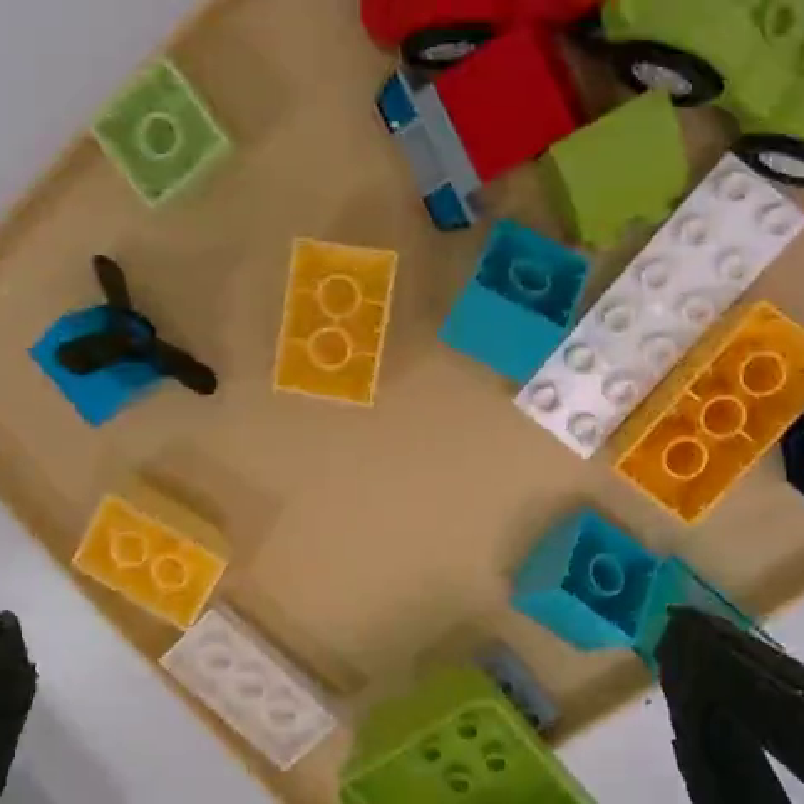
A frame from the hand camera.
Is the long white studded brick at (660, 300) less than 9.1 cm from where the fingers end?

no

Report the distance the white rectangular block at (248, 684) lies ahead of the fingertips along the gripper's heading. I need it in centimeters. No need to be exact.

about 11 cm

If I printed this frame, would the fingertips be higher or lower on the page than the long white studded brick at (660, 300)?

lower

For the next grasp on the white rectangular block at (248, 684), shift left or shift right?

left

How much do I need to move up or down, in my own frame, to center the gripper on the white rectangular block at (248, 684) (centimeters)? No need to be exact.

down: 13 cm

